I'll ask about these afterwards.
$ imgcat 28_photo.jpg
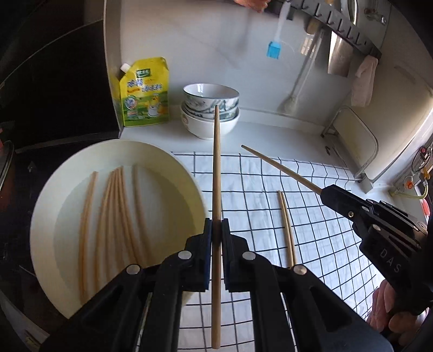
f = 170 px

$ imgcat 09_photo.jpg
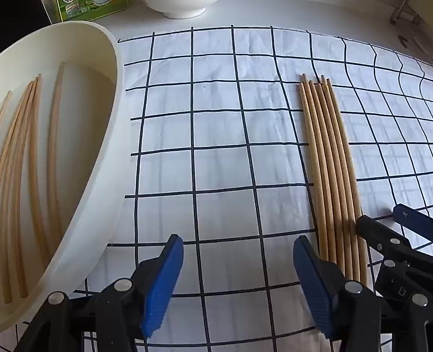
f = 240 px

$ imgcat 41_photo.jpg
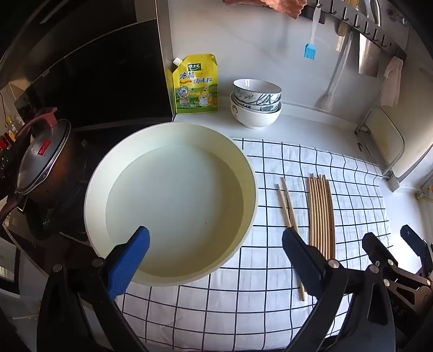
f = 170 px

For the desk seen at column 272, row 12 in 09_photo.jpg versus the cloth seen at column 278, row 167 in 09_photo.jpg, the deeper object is the desk.
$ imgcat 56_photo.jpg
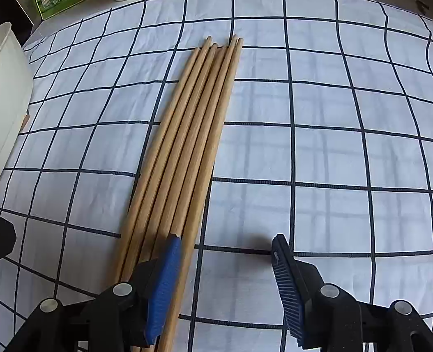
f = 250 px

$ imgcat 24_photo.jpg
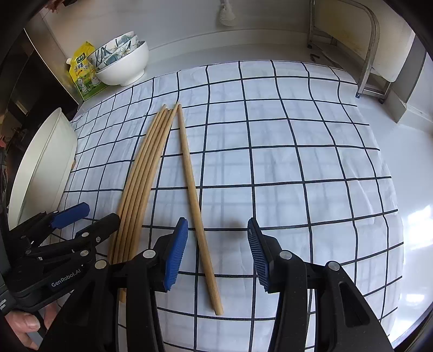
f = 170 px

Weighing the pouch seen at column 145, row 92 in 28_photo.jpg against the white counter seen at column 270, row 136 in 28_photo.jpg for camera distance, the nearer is the pouch.
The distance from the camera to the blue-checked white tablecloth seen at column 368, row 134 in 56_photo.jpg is fourteen centimetres.
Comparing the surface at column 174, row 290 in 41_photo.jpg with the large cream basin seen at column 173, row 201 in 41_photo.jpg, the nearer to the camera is the surface at column 174, row 290 in 41_photo.jpg.
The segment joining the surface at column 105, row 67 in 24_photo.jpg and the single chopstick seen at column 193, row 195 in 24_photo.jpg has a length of thirty-two centimetres.
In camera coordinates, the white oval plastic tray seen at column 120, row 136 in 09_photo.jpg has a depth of thirteen centimetres.
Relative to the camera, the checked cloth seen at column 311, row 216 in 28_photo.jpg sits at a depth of thirty-one centimetres.
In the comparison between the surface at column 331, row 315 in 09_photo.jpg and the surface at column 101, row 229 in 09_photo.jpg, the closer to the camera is the surface at column 331, row 315 in 09_photo.jpg.
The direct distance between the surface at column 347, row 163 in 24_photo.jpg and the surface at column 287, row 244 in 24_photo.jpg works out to ten centimetres.
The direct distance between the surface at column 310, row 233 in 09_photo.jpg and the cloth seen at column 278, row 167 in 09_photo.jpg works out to six centimetres.
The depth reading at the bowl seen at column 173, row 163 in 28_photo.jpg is twenty-four centimetres.
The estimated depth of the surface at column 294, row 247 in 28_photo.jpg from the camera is twenty-six centimetres.
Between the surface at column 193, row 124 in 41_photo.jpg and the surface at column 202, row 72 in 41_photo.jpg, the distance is twenty centimetres.
